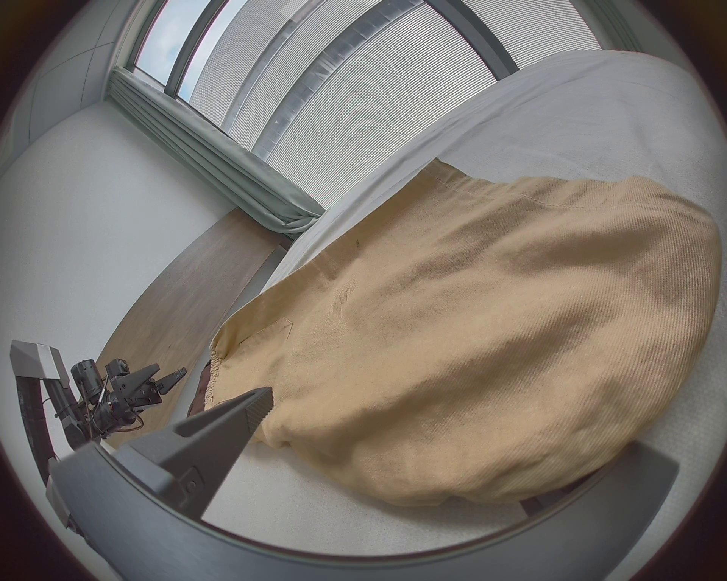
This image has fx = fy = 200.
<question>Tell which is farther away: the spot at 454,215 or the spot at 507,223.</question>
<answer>the spot at 454,215</answer>
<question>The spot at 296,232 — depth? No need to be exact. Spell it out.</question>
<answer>one hundred eighteen centimetres</answer>
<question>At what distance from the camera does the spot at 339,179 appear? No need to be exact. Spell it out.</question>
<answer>one hundred seven centimetres</answer>
